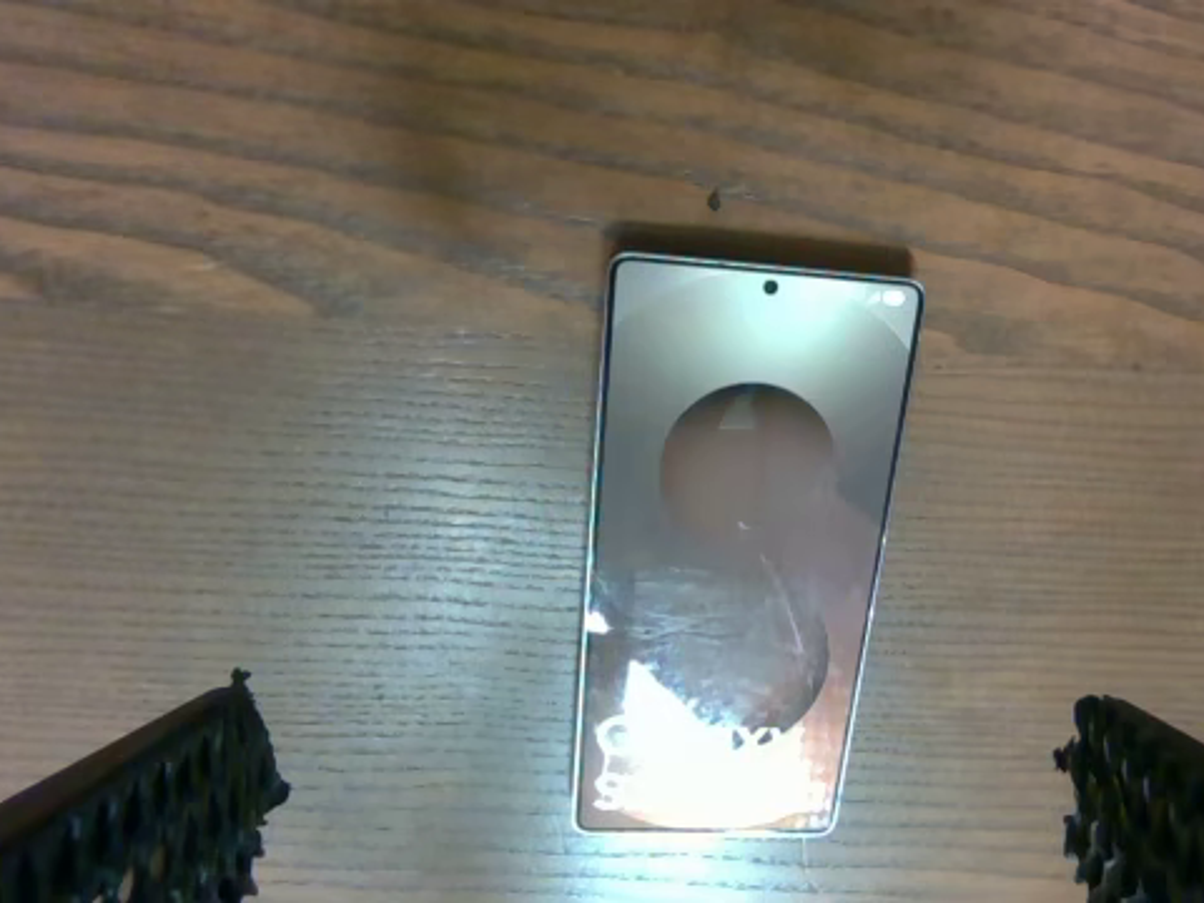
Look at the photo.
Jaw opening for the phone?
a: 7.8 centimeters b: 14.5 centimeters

a

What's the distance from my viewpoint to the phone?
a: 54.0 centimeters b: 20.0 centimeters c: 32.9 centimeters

b

